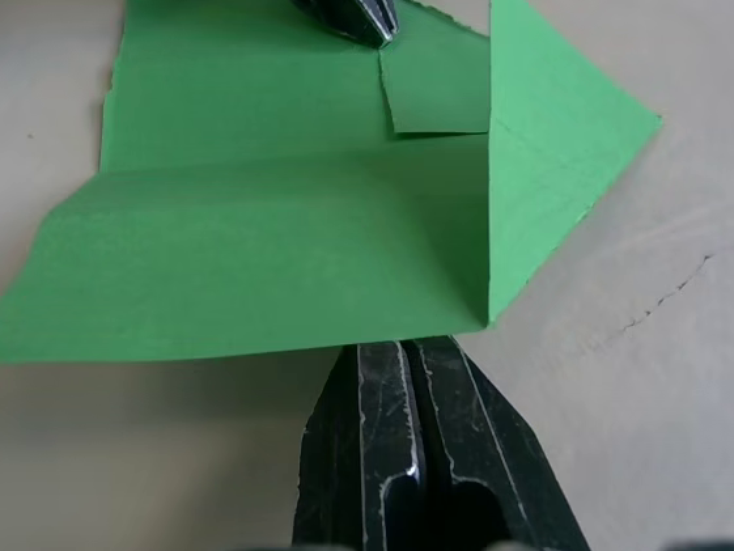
Q: I want the one farther from the camera, the spot at (160, 25) or the spot at (724, 136).
a: the spot at (160, 25)
b: the spot at (724, 136)
A: a
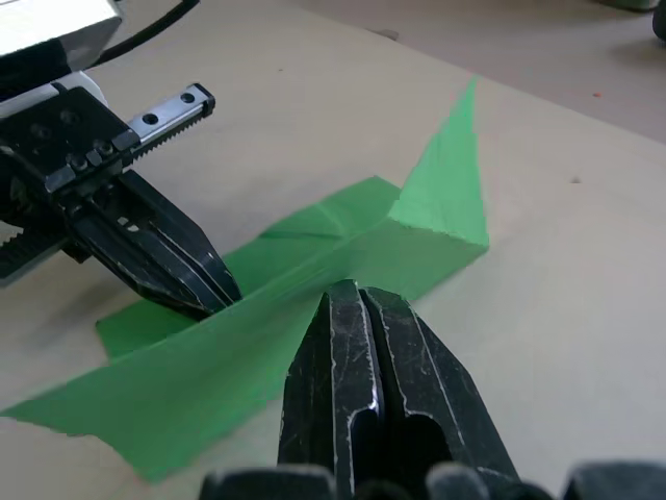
Q: I want the one farther from the camera, the spot at (381, 376) or the spot at (95, 157).
a: the spot at (381, 376)
b: the spot at (95, 157)
A: b
